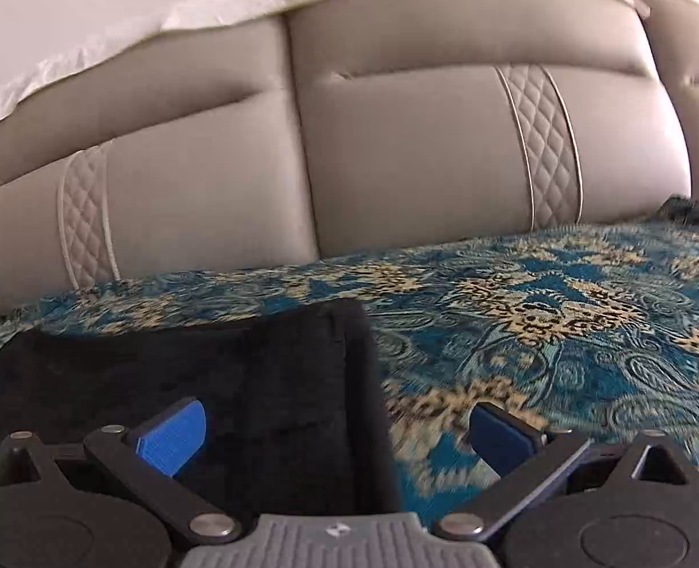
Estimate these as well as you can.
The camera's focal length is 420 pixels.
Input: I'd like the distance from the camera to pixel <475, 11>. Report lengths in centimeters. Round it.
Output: 52 cm.
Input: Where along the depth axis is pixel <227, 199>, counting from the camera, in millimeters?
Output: 534 mm.
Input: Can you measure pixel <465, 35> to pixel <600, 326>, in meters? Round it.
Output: 0.48 m.
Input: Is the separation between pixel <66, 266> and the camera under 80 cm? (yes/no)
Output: Yes.
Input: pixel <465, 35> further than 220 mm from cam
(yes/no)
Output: Yes.
